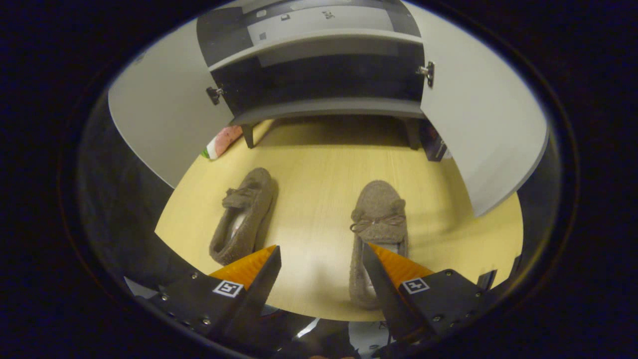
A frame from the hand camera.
pixel column 353, row 74 further from lens than the shoe cabinet seen at column 324, row 107
(Y/N) Answer: Y
how far pixel column 323, row 125 from the shoe cabinet seen at column 324, row 107
A rough figure will do. Write numbers in words. Answer: twenty centimetres
How much distance separates the camera from pixel column 425, row 113? A rough figure will do. Write numbers in words. Answer: twenty-six centimetres
